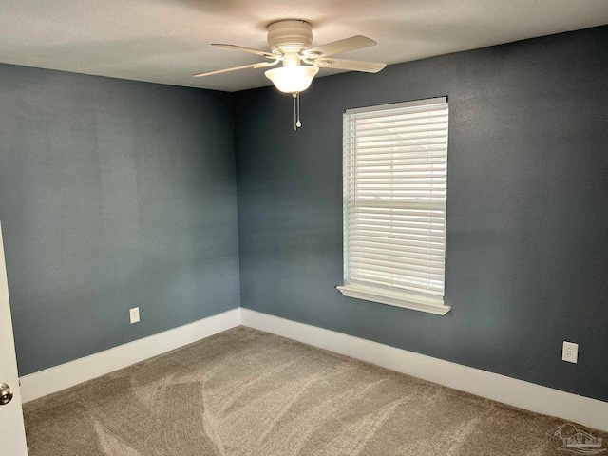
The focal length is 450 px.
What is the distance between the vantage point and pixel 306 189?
383cm

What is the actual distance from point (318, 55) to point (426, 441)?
2.14 metres

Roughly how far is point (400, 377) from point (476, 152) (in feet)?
5.49

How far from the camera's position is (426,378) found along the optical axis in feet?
10.7

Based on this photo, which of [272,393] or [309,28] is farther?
[272,393]

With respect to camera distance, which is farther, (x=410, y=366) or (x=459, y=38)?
(x=410, y=366)

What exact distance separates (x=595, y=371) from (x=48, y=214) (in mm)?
3567

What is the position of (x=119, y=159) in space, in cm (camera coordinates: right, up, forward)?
(-141, 53, 348)

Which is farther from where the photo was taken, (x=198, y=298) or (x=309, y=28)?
(x=198, y=298)

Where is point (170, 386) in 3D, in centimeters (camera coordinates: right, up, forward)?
(-95, -113, 325)

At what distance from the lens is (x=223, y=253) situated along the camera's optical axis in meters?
4.32

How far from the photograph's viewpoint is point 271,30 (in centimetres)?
218

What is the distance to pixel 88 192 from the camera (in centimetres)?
331

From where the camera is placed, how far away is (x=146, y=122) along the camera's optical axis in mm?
3641

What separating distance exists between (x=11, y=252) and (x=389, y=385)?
2.70 meters

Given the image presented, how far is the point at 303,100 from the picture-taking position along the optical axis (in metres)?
3.73

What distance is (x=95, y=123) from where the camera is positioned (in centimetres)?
332

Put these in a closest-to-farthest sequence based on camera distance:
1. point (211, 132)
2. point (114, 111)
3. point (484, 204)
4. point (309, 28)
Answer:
point (309, 28), point (484, 204), point (114, 111), point (211, 132)

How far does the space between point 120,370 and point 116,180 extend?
4.81 feet

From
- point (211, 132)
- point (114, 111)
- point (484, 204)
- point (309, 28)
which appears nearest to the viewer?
point (309, 28)

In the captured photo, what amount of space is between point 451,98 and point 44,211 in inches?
111

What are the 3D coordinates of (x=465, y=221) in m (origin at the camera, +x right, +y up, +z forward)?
(1.06, 0.04, 2.99)

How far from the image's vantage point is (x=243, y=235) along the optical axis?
4.38m
